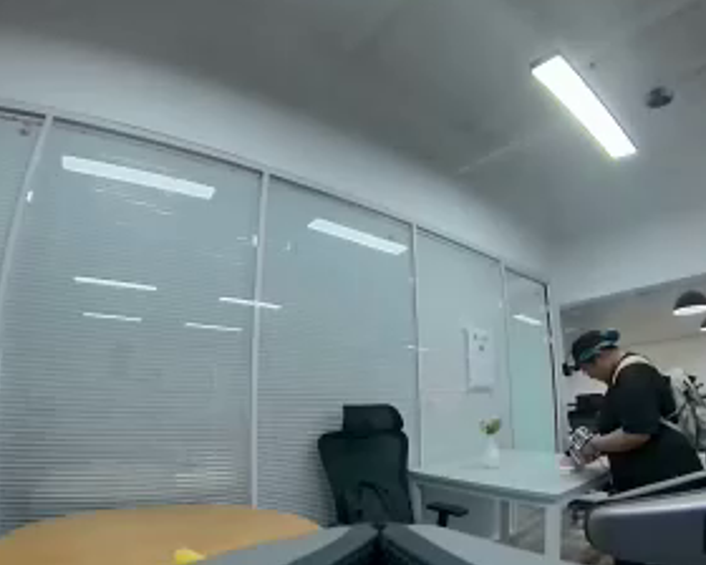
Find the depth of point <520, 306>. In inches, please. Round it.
Around 130 inches.
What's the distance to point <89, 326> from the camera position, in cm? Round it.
Around 138 centimetres.
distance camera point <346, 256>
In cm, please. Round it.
Around 224 centimetres.
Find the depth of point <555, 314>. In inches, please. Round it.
Around 145 inches.
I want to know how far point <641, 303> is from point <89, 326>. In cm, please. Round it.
Around 586 centimetres.
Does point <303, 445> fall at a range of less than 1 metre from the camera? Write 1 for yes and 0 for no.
0
